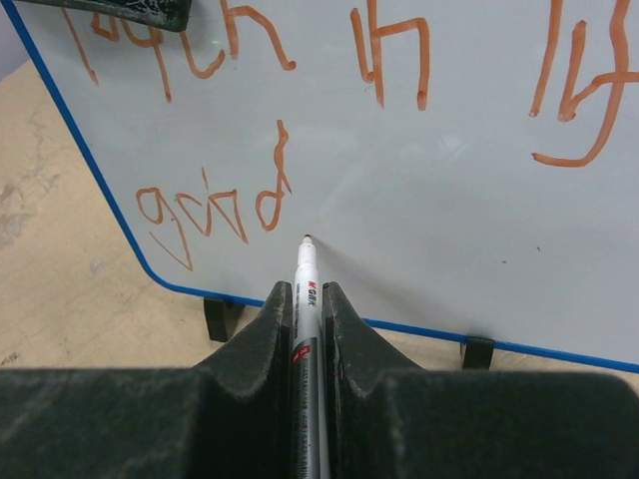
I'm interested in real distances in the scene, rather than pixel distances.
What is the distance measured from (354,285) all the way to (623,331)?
12.6cm

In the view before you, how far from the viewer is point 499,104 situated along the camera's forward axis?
0.147 metres

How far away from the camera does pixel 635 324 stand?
0.194 m

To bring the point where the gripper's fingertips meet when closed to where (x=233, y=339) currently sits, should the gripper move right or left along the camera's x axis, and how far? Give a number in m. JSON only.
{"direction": "left", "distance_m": 0.018}

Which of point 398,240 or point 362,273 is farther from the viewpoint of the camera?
point 362,273

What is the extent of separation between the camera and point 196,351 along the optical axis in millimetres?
280

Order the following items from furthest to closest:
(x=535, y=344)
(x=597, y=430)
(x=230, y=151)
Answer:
(x=535, y=344), (x=230, y=151), (x=597, y=430)

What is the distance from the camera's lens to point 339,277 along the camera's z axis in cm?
22.9

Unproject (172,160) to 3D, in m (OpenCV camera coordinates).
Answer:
(-0.070, -0.038, 0.206)

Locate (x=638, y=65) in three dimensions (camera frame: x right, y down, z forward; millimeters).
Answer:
(94, -52, 129)

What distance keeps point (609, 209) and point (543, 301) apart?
2.23 inches

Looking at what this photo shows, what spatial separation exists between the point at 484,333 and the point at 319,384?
0.482 feet

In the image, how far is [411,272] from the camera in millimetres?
212

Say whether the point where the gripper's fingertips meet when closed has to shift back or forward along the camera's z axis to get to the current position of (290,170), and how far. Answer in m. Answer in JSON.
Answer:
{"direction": "forward", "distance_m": 0.043}

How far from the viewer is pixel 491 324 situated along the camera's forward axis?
8.66 inches

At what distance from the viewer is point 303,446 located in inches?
3.60

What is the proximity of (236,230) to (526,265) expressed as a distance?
0.459 feet

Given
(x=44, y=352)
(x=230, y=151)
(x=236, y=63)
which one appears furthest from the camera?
(x=44, y=352)

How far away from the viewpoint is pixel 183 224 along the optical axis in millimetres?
235

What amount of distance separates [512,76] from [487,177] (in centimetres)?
3.9

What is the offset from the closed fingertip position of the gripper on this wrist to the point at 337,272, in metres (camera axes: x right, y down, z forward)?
(0.013, -0.011, 0.079)

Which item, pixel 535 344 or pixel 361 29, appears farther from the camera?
pixel 535 344

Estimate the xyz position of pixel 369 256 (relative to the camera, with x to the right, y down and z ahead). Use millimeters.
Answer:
(24, 9, 213)

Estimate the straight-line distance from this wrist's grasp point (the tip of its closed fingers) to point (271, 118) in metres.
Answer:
0.084

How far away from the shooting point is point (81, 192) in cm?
37.8

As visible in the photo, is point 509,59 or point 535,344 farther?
point 535,344

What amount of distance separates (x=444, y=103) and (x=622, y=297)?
118mm
